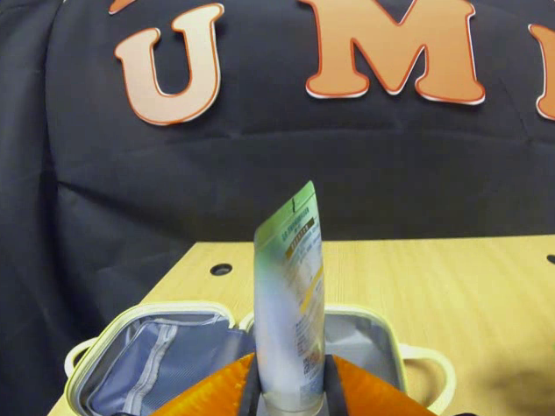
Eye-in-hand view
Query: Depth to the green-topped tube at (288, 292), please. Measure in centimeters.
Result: 10.0 cm
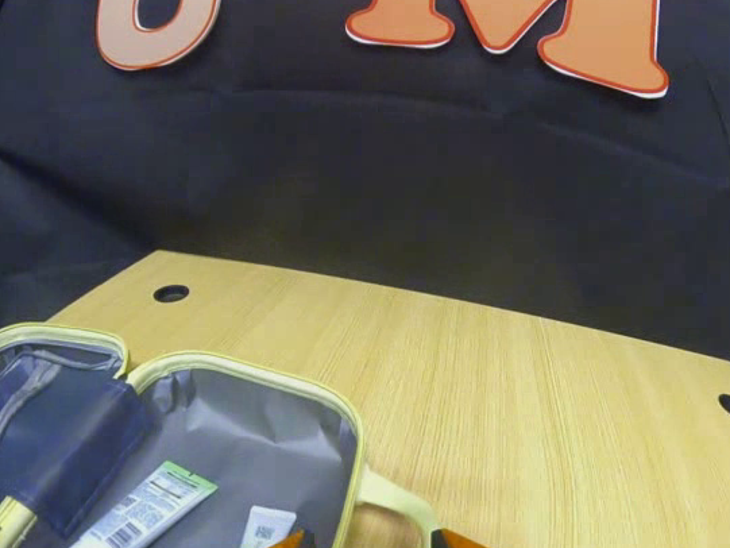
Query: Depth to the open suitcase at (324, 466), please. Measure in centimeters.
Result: 31.4 cm
